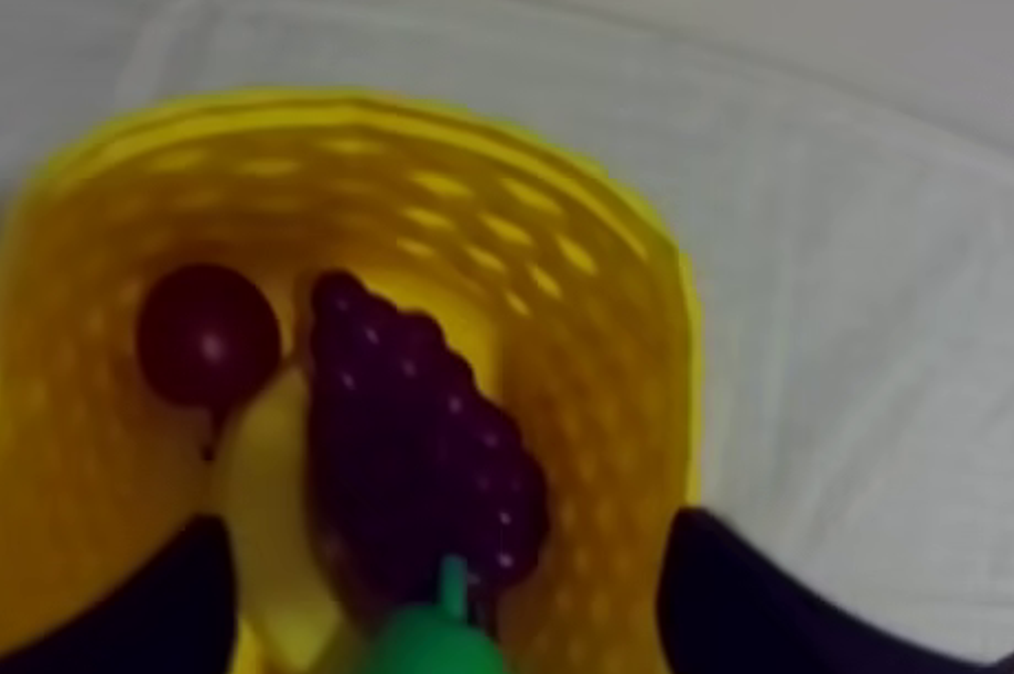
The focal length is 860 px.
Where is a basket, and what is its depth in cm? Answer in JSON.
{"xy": [618, 338], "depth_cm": 25.2}
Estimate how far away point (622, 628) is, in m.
0.221
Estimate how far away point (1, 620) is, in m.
0.201
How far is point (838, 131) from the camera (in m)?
0.376
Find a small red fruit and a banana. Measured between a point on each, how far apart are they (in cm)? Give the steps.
Small red fruit: at (203, 335), depth ≈ 28.7 cm
Banana: at (270, 501), depth ≈ 27.8 cm
Offset across the image ≈ 6.0 cm
Depth offset = 28.7 - 27.8 = 0.9 cm
Total distance = sqrt(offset across the image^2 + depth offset^2) = sqrt(6.0^2 + 0.9^2) = 6.1 cm
